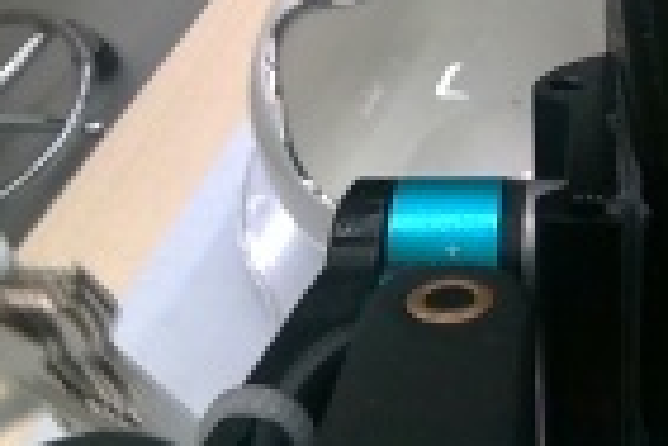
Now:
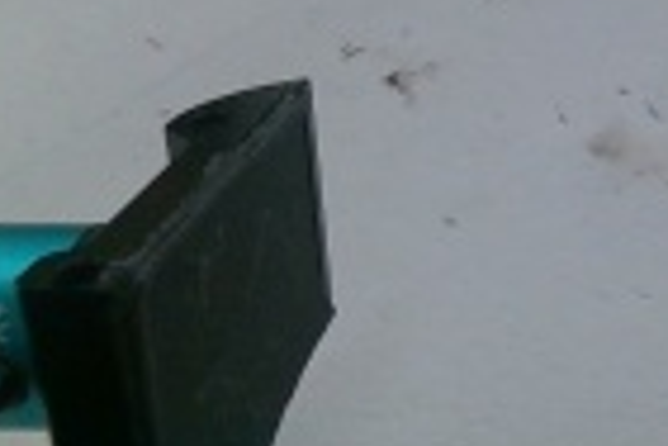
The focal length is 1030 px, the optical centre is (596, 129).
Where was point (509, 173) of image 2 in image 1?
out of view
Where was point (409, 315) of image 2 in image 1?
out of view
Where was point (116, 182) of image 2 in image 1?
out of view
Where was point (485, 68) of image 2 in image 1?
out of view
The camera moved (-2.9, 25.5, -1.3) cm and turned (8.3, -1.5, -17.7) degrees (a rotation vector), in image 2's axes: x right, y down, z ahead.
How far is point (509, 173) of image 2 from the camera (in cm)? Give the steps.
Match in image 1: out of view, so can't triangulate
Depth ≈ 21.5 cm
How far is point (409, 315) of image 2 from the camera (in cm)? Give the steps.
Match in image 1: out of view, so can't triangulate
Depth ≈ 18.6 cm
